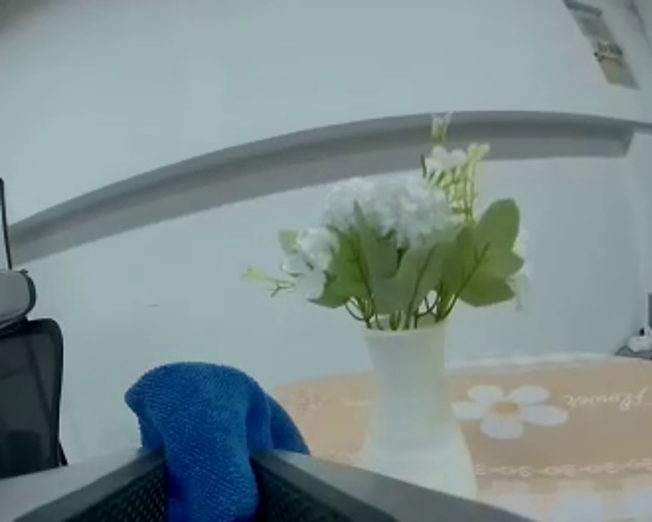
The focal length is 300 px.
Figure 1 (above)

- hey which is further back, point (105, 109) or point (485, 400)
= point (105, 109)
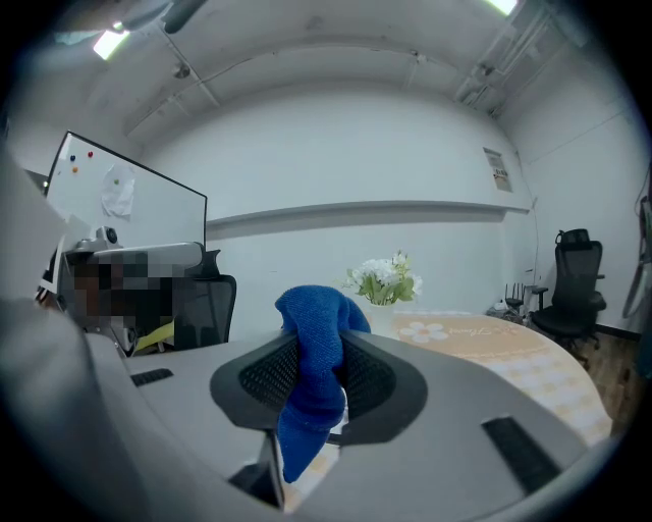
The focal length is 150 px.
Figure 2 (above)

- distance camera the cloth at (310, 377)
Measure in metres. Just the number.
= 0.080
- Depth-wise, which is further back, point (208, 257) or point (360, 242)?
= point (360, 242)
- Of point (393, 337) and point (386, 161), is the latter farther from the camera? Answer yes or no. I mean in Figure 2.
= Yes
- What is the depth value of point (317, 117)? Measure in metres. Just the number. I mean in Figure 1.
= 1.041
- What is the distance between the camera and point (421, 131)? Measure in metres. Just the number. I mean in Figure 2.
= 1.124
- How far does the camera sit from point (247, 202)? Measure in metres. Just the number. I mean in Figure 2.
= 1.167
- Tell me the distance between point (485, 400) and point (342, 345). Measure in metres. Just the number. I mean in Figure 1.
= 0.733
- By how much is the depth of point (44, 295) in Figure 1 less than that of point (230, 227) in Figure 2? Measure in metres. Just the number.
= 0.363
